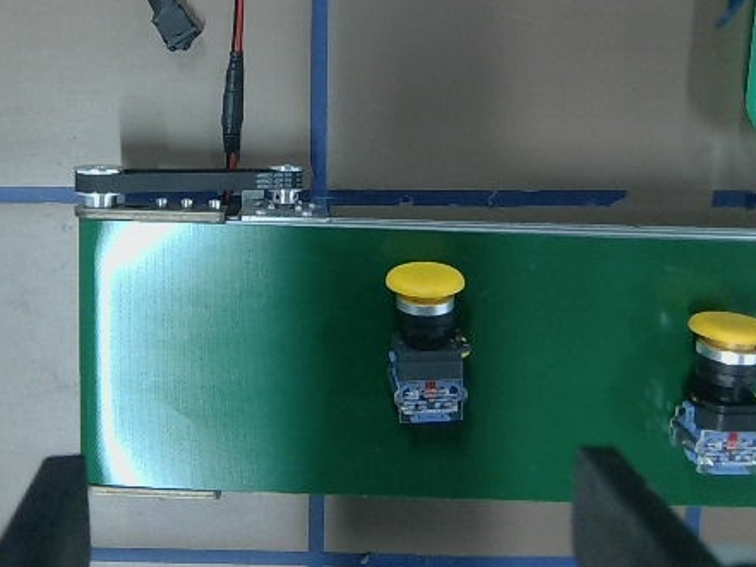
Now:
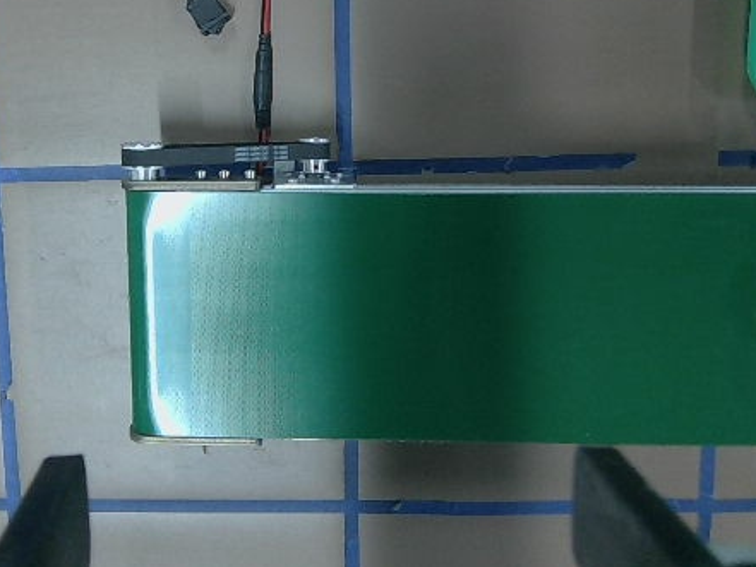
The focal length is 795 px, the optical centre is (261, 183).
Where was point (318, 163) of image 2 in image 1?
[288, 193]
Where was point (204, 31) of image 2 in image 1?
[171, 46]
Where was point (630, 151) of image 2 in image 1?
[620, 188]
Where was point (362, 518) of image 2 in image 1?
out of view
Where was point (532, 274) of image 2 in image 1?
[515, 321]
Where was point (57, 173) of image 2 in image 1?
[7, 194]
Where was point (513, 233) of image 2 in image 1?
[496, 276]
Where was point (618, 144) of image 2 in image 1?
[608, 180]
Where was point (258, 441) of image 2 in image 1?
[215, 493]
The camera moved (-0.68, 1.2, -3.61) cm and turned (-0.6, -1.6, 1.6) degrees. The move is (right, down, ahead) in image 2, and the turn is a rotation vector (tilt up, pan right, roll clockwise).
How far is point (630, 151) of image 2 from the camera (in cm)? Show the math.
In image 1: (620, 188)
Lens distortion: small
With the camera's turn undone = (620, 188) rotated by (0.6, 1.6, -1.6) degrees = (647, 169)
Parallax in y = 169 - 151 = 18 px
Pixels from centre = 169 - 183 = -14 px
Depth = (focal length * move down - pixels from centre * move ahead) / parallax = (795 * 1.2 - (-14) * (-3.61)) / 18 = (954 - 50.54) / 18 = 903.46 / 18 = 50.2 cm
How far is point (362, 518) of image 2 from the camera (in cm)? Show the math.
In image 1: out of view, so can't triangulate
Depth: about 55.5 cm
